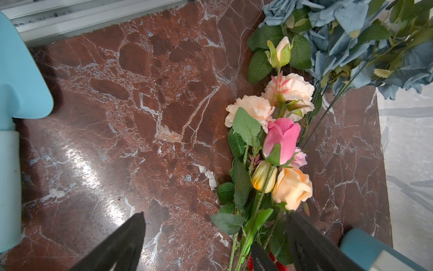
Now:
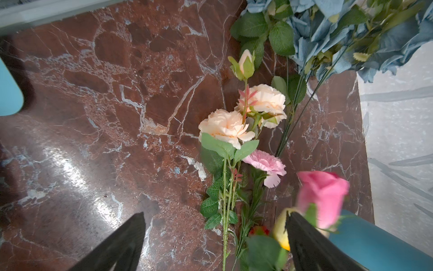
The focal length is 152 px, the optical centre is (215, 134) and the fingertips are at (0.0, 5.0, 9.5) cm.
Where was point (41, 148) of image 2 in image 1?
[64, 150]
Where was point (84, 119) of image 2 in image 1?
[104, 124]
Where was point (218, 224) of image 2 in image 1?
[226, 235]
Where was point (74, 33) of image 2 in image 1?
[102, 44]
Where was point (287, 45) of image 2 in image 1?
[304, 58]
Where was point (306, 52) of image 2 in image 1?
[323, 66]
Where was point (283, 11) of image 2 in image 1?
[301, 25]
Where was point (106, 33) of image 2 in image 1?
[130, 44]
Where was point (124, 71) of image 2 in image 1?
[144, 79]
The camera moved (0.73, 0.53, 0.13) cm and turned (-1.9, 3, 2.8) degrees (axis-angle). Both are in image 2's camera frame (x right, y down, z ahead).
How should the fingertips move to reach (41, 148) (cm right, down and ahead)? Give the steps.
Same point in image 1: (64, 150)
Lens distortion: small
Without the rotation = (64, 150) rotated by (1.9, -3, -2.8) degrees = (49, 154)
Shift in x = 49 − 41 = 8 px, too small to triangulate
Estimated depth ≈ 15.8 cm
Right of the camera ≈ -18.2 cm
Down from the camera ≈ 1.3 cm
From the fingertips = (right, down, depth) − fingertips = (-18.2, 1.3, 15.8) − (0.0, 5.0, 9.5) = (-18.2, -3.7, 6.3) cm
Between the fingers? no
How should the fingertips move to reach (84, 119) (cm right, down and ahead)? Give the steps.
Same point in image 1: (104, 124)
Lens distortion: small
Without the rotation = (104, 124) rotated by (1.9, -3, -2.8) degrees = (91, 124)
Shift in x = 91 − 84 = 7 px, too small to triangulate
Estimated depth ≈ 17.0 cm
Right of the camera = (x − centre x) × depth / focal length = (84 − 215) × 17.0 / 152 = -14.7 cm
Down from the camera = (y − centre y) × depth / focal length = (119 − 134) × 17.0 / 152 = -1.7 cm
From the fingertips = (right, down, depth) − fingertips = (-14.7, -1.7, 17.0) − (0.0, 5.0, 9.5) = (-14.7, -6.7, 7.5) cm
Between the fingers? no
